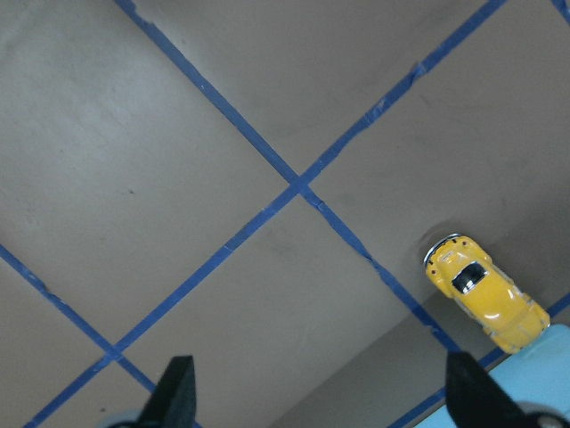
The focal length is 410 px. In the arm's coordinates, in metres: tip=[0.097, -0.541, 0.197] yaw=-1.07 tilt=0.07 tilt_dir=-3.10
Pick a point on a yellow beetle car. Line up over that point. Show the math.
Yellow beetle car: at (464, 272)
Spot straight below the gripper: (308, 239)
Offset right in the picture ≈ 0.124 m
Offset up in the picture ≈ -0.023 m
Picture right, in the arm's axes = (cos(yaw), sin(yaw)) = (cos(-1.07), sin(-1.07)) = (0.480, -0.877)
Picture up, in the arm's axes = (-sin(yaw), cos(yaw)) = (0.877, 0.480)
Move = offset right · picture right + offset up · picture up = 0.124 · (0.480, -0.877) + (-0.023) · (0.877, 0.480) = (0.039, -0.120) m
Target = tip + move = (0.097, -0.541) + (0.039, -0.120) = (0.136, -0.661) m
Length of the move = √(0.039² + (-0.120)²) = 0.126 m
Lined up to begin with (within 0.02 m)? 0.126 ≥ 0.02, so no
